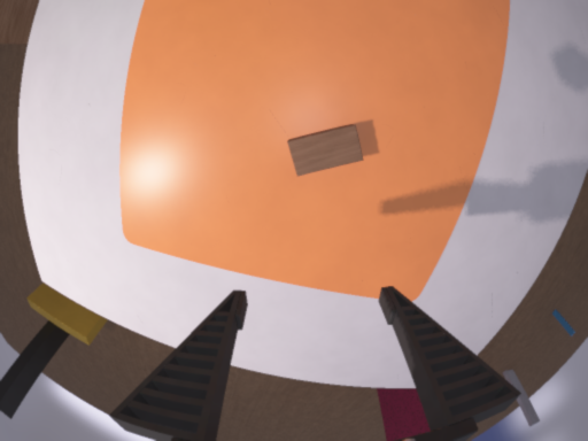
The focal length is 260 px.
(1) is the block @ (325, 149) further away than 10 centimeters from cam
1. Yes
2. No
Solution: 1. Yes
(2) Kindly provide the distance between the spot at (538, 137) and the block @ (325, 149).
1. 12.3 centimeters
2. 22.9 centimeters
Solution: 2. 22.9 centimeters
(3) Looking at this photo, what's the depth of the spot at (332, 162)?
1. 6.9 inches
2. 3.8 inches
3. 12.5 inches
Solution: 1. 6.9 inches
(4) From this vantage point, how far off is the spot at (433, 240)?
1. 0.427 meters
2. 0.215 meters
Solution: 2. 0.215 meters
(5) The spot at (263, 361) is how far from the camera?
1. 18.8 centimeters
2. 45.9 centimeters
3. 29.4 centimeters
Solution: 3. 29.4 centimeters
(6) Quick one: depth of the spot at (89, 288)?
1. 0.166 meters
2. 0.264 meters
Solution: 2. 0.264 meters
